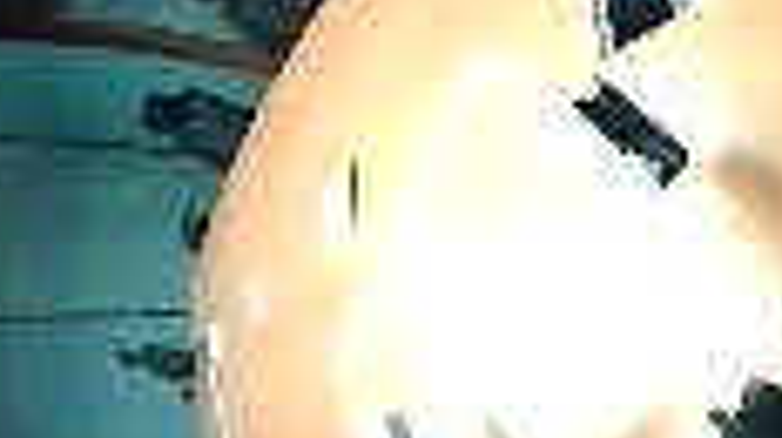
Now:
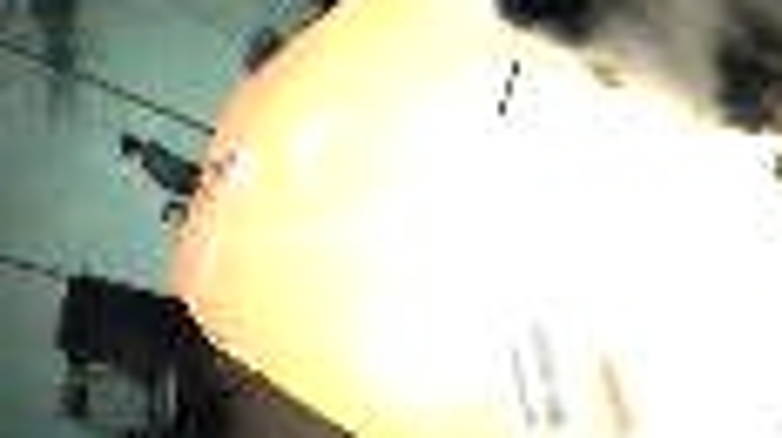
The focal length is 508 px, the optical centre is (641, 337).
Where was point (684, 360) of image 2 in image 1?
[531, 398]
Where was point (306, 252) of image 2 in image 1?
[280, 401]
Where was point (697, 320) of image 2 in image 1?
[527, 356]
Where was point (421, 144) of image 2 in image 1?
[317, 275]
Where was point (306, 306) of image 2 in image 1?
out of view
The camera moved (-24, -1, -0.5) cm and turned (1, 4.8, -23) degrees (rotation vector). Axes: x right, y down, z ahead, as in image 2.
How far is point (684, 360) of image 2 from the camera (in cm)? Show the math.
In image 1: (531, 398)
Lens distortion: small
Corrected for the turn = (531, 398) rotated by (-1, -4.8, 23) degrees = (469, 351)
Shift in x = 469 - 684 = -215 px
Pixels from centre = 469 - 641 = -172 px
Depth = (focal length · move right - pixels from centre · move ahead) / shift = (508 · (-24) - (-172) · (-0.5)) / (-215) = (-12192 - 86) / (-215) = -12278 / (-215) = 57.1 cm
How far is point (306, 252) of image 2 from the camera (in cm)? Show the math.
In image 1: (280, 401)
Lens distortion: too large to triangulate
Estimated depth ≈ 113.9 cm
